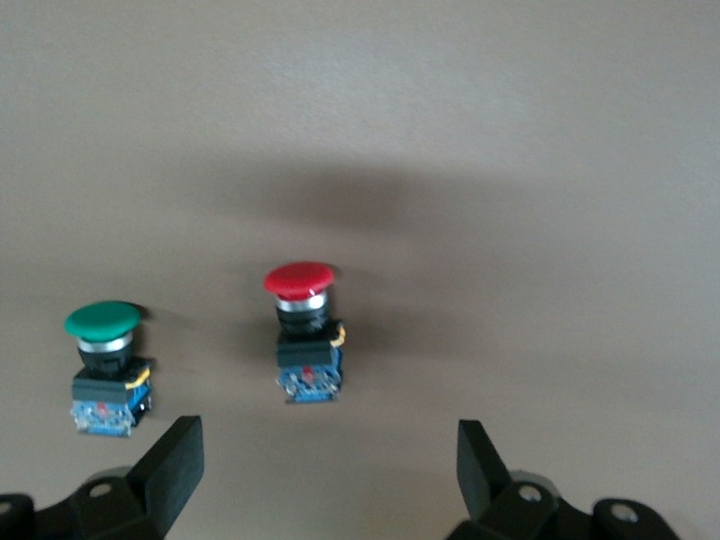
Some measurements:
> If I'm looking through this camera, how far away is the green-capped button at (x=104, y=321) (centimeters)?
approx. 24.7 centimeters
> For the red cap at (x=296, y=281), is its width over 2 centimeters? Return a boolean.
true
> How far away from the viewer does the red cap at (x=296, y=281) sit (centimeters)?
approx. 23.6 centimeters
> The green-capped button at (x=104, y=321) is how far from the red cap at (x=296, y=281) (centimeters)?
approx. 11.5 centimeters
